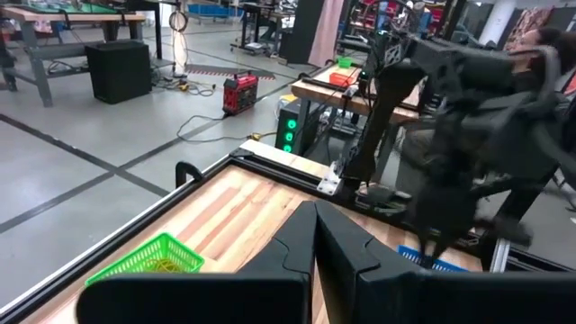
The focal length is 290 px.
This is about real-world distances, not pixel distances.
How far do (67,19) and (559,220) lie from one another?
492.2cm

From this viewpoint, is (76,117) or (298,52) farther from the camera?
(298,52)

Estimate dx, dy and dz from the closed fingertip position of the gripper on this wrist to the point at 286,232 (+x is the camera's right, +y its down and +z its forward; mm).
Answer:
(-11, -1, -32)

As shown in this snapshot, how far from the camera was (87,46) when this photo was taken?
2.987 m

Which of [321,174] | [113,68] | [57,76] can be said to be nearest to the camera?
[321,174]

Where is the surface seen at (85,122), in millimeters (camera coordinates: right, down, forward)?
(-1988, -403, 2802)

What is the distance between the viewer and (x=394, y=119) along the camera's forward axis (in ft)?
5.506

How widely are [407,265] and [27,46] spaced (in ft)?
12.810

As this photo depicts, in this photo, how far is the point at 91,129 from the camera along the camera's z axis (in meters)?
2.703

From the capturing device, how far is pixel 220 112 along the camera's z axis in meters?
3.509

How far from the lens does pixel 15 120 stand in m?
2.640

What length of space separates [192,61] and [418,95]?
4207 mm

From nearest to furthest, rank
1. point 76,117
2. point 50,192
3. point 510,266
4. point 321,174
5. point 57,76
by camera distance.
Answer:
point 510,266 → point 321,174 → point 50,192 → point 76,117 → point 57,76

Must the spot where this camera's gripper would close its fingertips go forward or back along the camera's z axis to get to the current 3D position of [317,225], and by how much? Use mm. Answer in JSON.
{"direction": "back", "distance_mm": 24}

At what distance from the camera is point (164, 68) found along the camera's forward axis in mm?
4442

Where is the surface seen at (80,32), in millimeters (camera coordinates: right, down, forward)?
(-2901, -1822, 3994)

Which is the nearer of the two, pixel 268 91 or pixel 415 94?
pixel 415 94

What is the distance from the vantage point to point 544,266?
70.1 cm

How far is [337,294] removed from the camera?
7.5 cm

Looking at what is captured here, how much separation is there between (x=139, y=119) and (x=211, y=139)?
2.761ft

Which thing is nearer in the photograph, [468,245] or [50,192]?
[468,245]

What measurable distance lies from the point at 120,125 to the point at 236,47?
389.0 centimetres

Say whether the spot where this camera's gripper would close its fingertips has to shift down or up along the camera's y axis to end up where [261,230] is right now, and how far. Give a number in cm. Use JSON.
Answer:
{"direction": "down", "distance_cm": 13.9}

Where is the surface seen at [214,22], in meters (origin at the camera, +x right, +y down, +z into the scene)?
(-1.737, -3.266, 6.695)

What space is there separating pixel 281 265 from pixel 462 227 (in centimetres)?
34.6

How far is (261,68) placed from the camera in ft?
17.588

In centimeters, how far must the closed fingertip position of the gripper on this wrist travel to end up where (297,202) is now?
70.9
